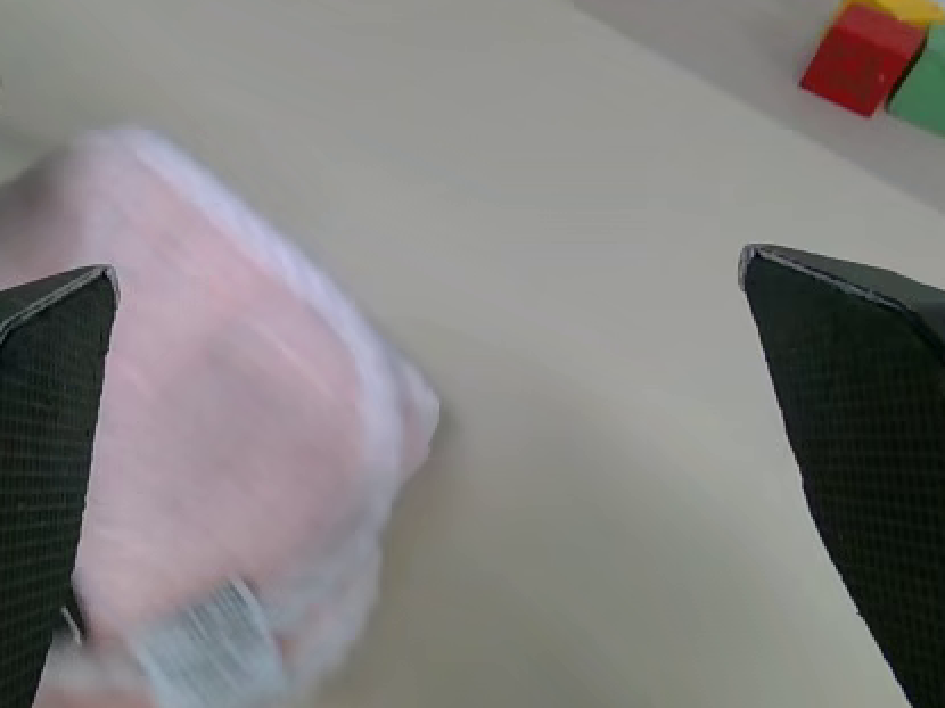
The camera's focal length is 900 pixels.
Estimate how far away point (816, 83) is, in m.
0.465
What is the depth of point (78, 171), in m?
0.225
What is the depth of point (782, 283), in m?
0.094
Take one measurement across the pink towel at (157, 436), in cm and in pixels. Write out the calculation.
Real size ~ 14.0 cm
Endpoints: (22, 177), (292, 693)
Size in the image = sqrt((292 - 22)**2 + (693 - 177)**2) = 582 px
